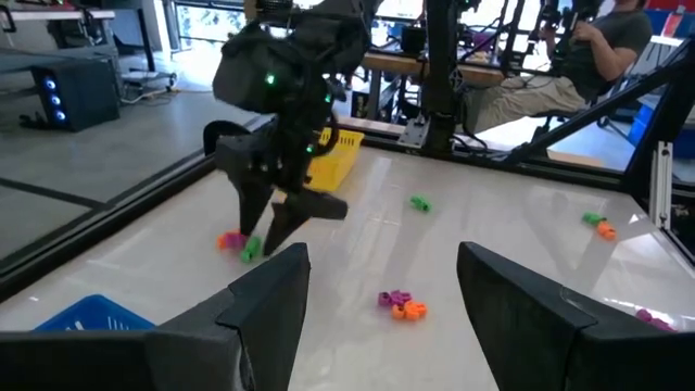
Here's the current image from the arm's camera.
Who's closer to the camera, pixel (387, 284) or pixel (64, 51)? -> pixel (387, 284)
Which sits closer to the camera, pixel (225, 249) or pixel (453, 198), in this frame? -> pixel (225, 249)
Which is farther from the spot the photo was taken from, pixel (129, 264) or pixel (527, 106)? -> pixel (527, 106)
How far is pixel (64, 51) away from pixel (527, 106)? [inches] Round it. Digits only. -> 137
